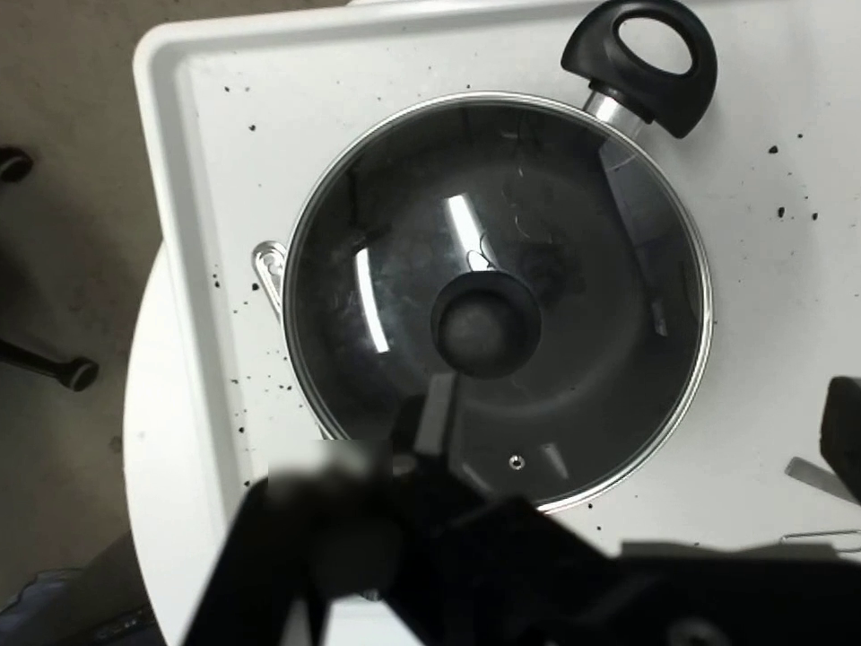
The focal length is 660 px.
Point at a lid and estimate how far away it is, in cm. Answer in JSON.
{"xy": [413, 297], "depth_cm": 48.0}
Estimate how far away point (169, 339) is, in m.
0.522
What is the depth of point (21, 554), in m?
1.466
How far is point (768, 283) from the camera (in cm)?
47.2
